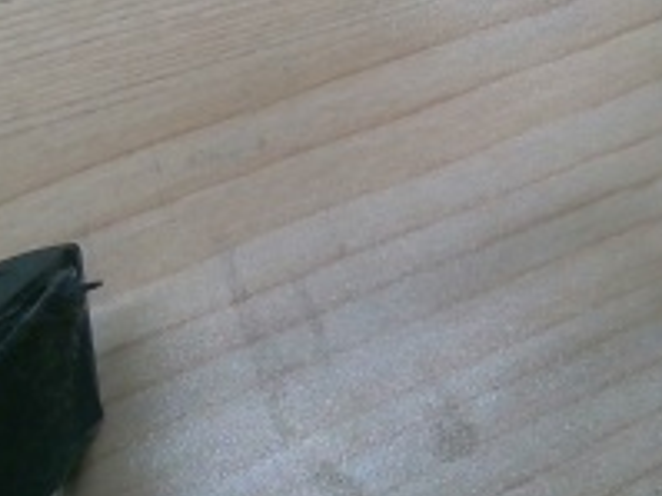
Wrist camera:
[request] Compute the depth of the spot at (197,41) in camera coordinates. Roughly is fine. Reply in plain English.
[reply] The spot at (197,41) lies at roughly 12 cm from the camera.
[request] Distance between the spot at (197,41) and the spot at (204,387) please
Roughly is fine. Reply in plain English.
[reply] From the spot at (197,41) to the spot at (204,387) it is 6 cm.
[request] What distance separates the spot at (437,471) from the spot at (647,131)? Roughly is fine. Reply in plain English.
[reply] The vector from the spot at (437,471) to the spot at (647,131) has a length of 6 cm.
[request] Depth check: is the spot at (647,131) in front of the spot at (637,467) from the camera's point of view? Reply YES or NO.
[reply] NO
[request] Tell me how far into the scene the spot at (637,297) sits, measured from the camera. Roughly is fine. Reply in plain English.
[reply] Measured from the camera, the spot at (637,297) is 10 cm away.
